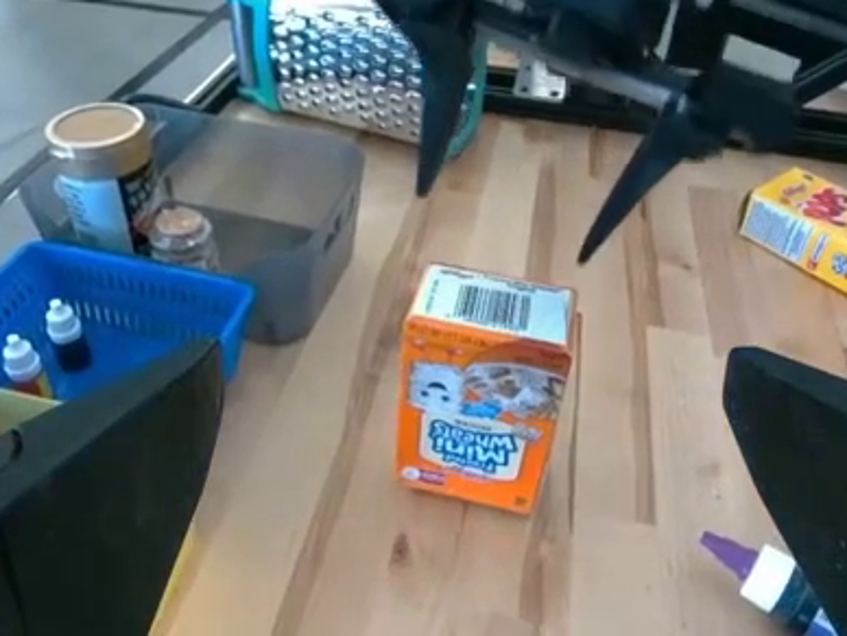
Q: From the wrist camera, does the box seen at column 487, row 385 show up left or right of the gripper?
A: right
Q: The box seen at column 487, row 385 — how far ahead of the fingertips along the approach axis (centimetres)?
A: around 17.7 cm
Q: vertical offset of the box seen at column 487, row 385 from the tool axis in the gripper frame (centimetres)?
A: 10.8 cm down
